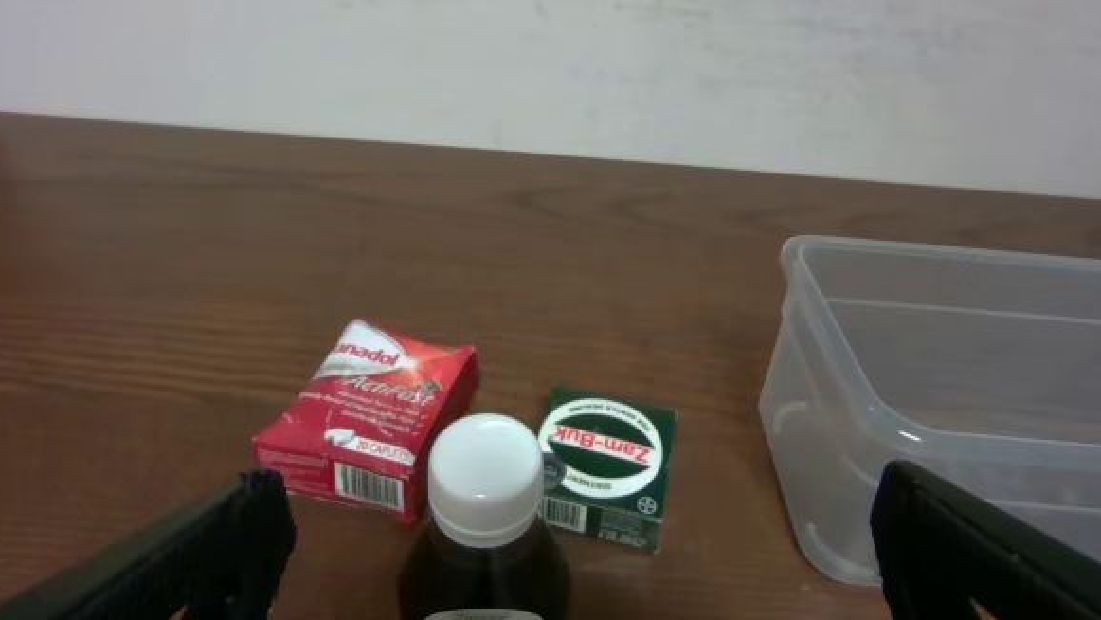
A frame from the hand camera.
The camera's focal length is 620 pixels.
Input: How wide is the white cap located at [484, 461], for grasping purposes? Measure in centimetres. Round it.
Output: approx. 3 centimetres
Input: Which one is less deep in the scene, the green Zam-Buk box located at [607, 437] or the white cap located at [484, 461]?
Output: the white cap
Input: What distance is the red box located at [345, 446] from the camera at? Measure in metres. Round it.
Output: approx. 0.25 metres
